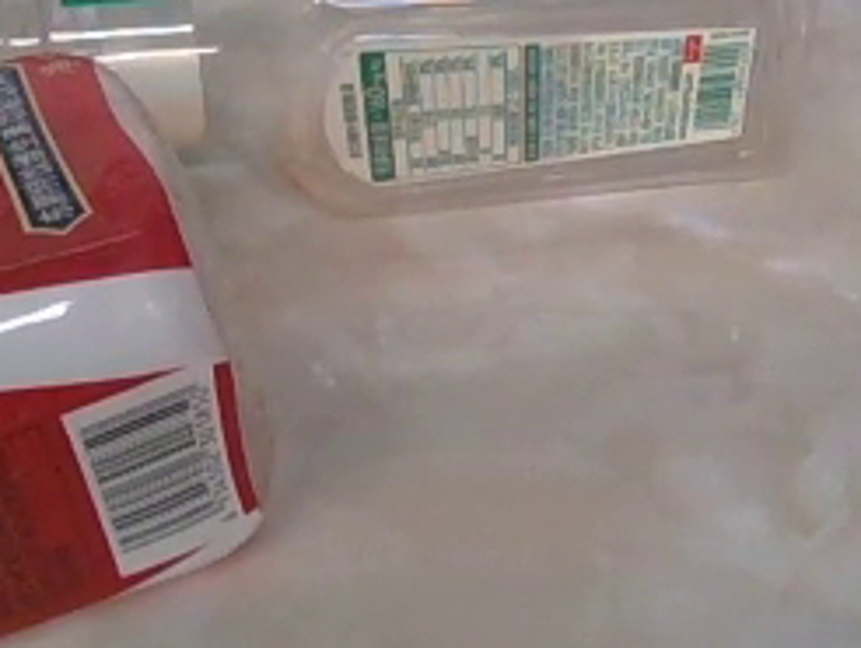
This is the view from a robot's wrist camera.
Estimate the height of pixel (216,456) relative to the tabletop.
3.1cm.
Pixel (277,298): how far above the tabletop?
0.0cm.
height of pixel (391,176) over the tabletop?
1.5cm.
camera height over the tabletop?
17.9cm.
